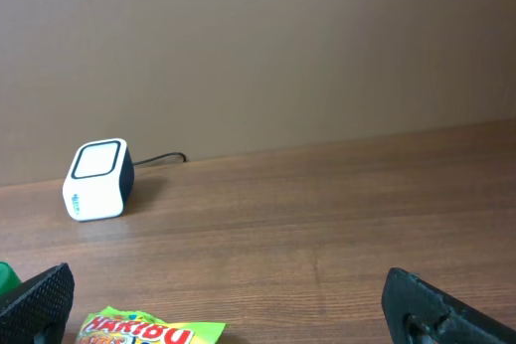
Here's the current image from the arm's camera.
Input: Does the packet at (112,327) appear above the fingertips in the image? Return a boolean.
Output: false
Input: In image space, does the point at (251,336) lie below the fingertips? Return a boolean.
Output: true
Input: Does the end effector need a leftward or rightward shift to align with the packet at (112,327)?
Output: left
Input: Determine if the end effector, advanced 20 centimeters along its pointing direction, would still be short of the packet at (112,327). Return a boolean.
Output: false
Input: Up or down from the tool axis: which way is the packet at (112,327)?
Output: down
